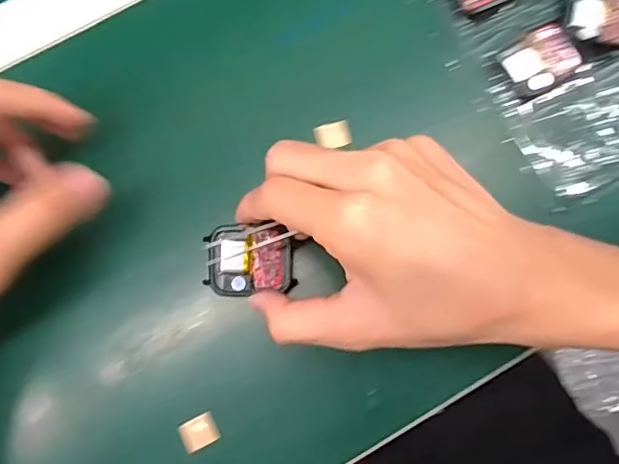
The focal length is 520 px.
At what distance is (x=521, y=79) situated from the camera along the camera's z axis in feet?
1.006

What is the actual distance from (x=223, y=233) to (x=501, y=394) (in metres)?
0.328

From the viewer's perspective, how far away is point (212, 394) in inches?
12.48

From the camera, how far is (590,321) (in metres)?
0.228

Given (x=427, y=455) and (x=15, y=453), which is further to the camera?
(x=427, y=455)

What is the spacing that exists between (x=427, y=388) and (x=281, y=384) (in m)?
0.086

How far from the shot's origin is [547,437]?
1.509 feet

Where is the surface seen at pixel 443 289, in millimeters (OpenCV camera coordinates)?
(57, 24, 221)

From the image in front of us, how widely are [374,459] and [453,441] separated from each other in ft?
0.243

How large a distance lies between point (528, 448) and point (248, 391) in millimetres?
286

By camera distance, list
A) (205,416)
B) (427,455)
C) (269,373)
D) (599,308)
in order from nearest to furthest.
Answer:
(599,308) → (205,416) → (269,373) → (427,455)

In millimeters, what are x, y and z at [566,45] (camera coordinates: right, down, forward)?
(149, -108, 299)

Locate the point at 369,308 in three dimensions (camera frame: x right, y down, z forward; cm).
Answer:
(2.7, 3.4, 23.7)

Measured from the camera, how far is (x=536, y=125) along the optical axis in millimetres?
306

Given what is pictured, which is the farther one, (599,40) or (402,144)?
(599,40)

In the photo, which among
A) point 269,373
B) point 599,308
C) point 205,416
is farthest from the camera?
point 269,373

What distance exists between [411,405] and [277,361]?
8.3cm

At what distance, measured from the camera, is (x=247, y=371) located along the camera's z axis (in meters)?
0.322

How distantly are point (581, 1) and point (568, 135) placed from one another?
0.271 ft

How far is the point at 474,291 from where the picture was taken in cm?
22.2

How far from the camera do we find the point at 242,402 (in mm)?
314

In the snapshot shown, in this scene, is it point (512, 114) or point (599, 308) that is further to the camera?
point (512, 114)

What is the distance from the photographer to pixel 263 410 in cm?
31.2
